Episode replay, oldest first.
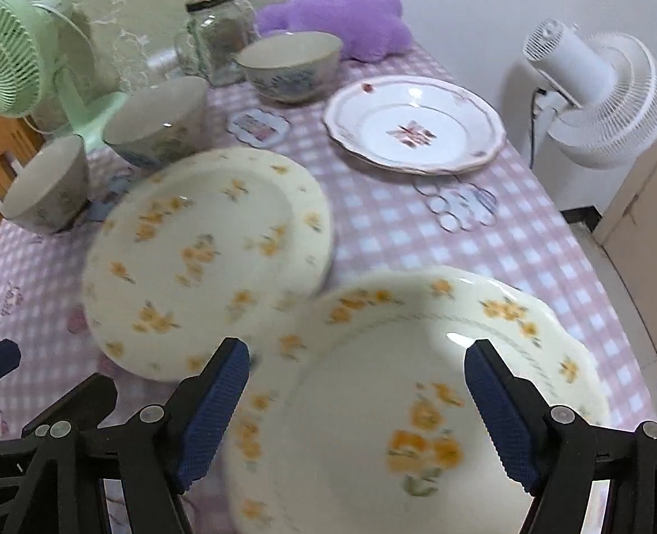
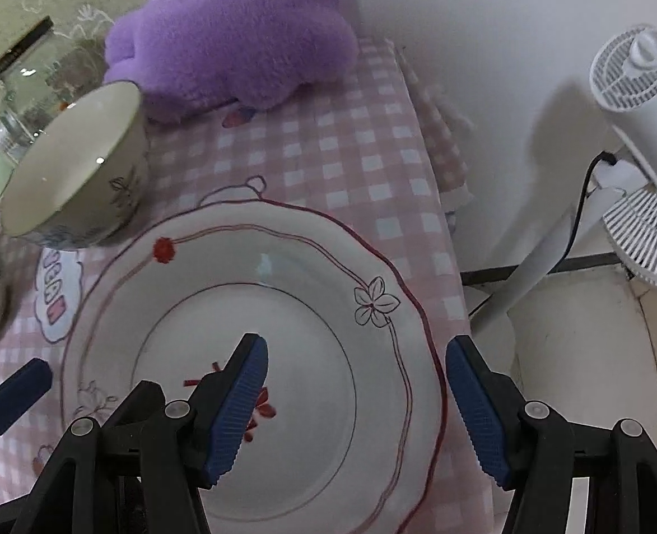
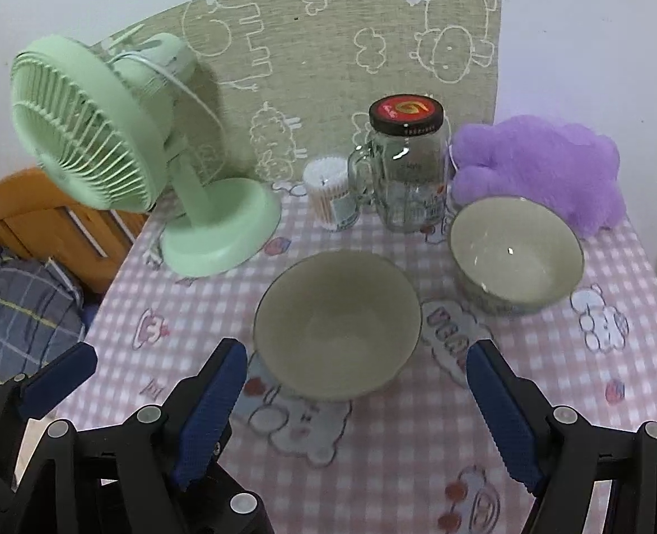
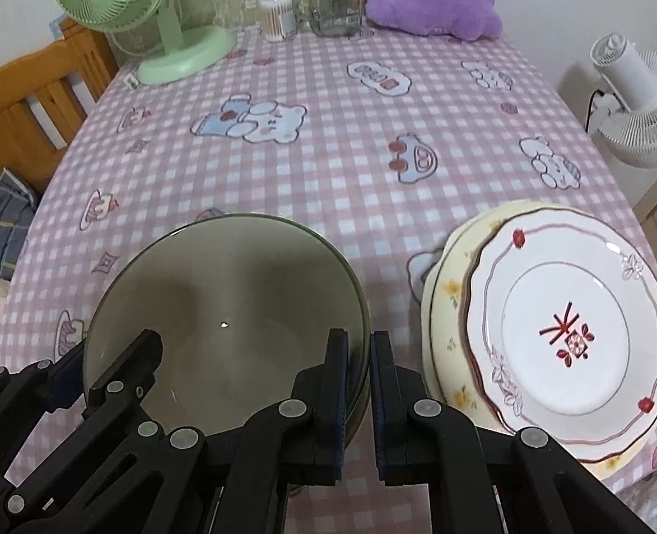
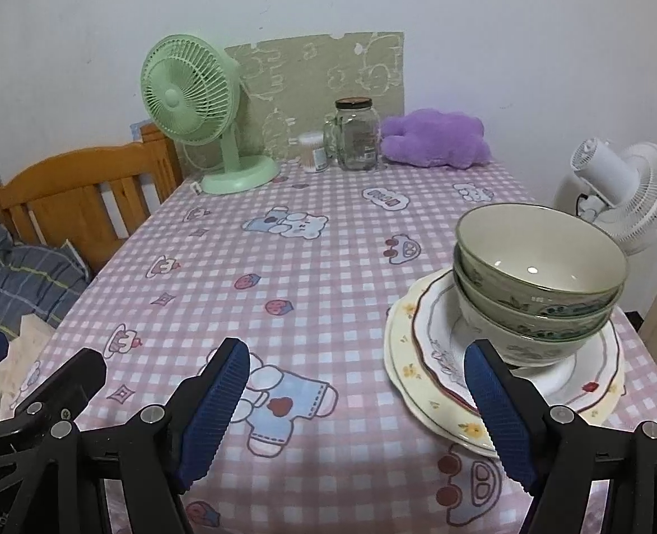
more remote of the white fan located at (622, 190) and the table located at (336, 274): the white fan
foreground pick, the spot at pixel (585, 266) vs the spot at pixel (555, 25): the spot at pixel (585, 266)
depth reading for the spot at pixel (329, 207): 55.1 cm
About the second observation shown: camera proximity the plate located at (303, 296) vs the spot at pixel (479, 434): the spot at pixel (479, 434)
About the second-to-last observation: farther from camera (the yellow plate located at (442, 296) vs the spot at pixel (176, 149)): the spot at pixel (176, 149)
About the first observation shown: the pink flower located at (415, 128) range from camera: 33.0 cm
